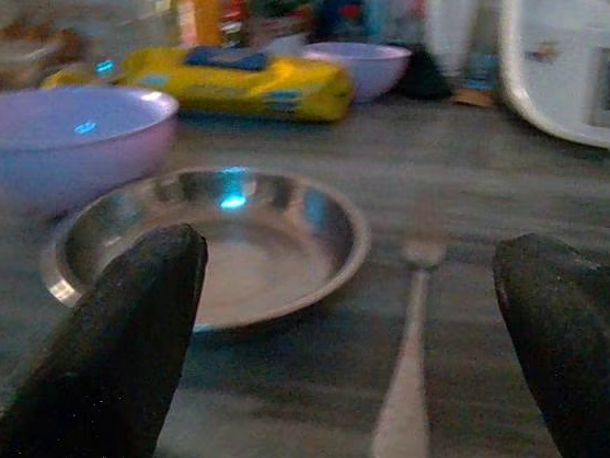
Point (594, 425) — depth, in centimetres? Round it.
7 centimetres.

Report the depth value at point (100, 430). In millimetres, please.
60 millimetres.

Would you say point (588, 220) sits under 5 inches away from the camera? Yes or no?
No.

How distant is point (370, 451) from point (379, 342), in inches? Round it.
2 inches.

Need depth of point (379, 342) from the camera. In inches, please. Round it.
7 inches.

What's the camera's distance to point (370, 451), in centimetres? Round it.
14 centimetres.

